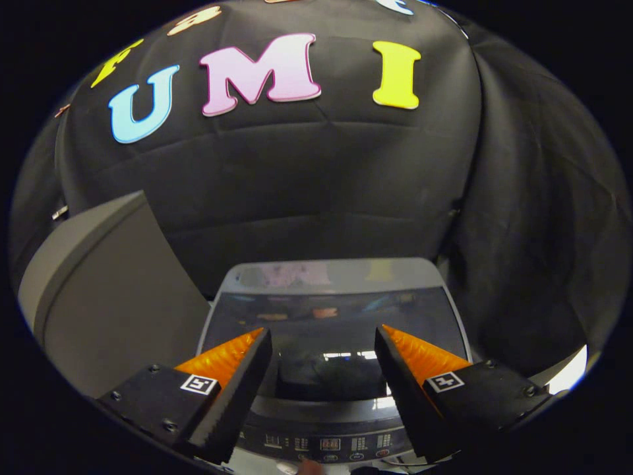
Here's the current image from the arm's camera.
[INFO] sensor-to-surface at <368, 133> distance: 51 centimetres
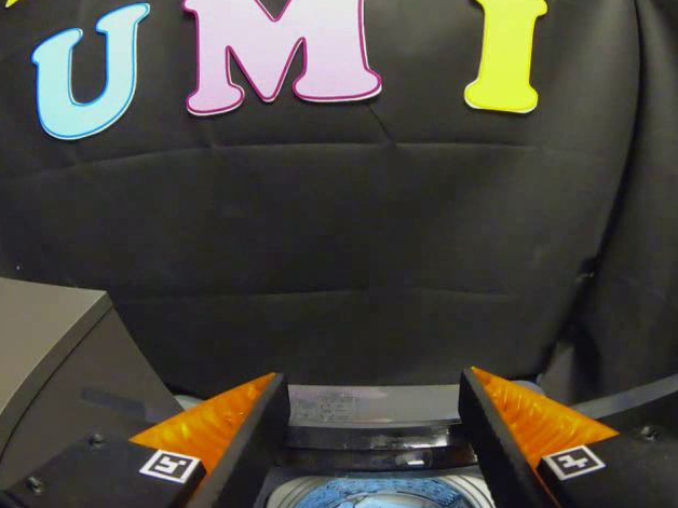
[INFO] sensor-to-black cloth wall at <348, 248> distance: 60 centimetres
